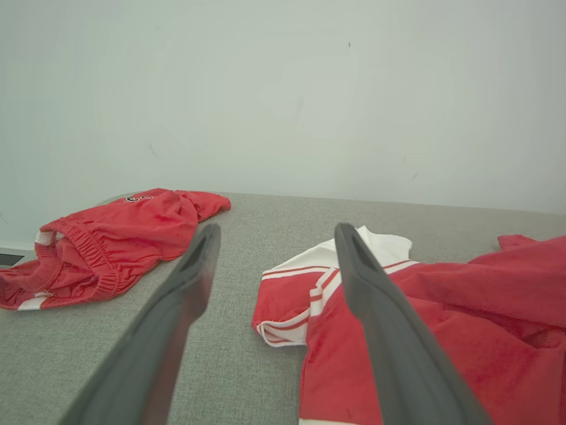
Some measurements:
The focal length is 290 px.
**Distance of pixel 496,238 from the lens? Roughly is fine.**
Approximately 37 cm.

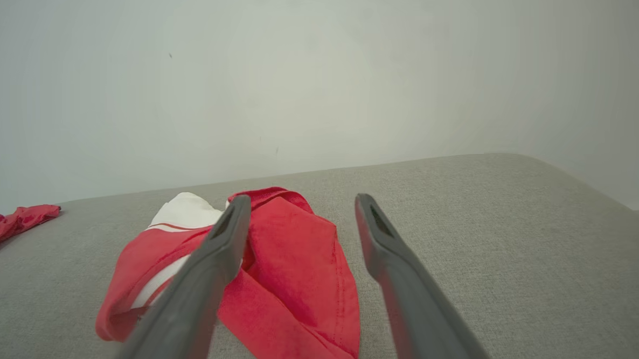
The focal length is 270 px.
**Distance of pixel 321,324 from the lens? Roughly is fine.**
Approximately 19 cm.

